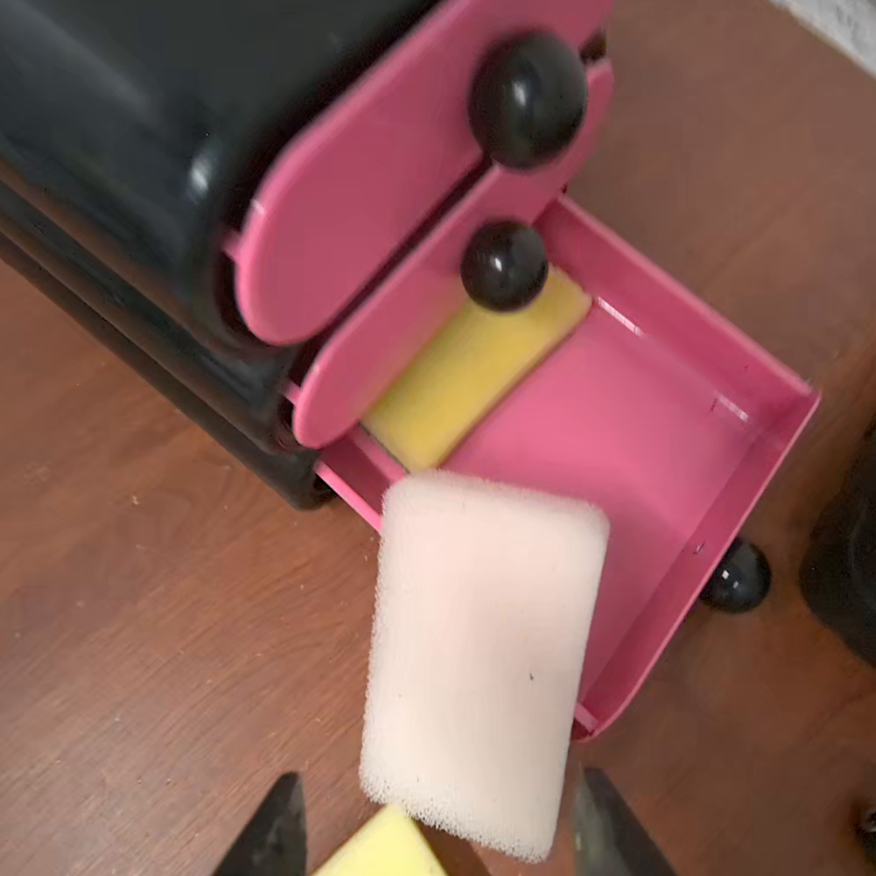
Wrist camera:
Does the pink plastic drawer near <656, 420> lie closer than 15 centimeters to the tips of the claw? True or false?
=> false
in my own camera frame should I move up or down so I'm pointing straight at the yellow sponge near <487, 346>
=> up
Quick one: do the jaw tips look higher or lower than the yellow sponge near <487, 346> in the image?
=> lower
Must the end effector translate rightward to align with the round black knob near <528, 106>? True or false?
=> true
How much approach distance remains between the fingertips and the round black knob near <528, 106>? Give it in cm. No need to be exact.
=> 11 centimeters
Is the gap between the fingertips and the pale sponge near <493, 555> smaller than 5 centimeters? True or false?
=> false
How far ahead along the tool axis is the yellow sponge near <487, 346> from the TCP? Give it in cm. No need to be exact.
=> 20 centimeters
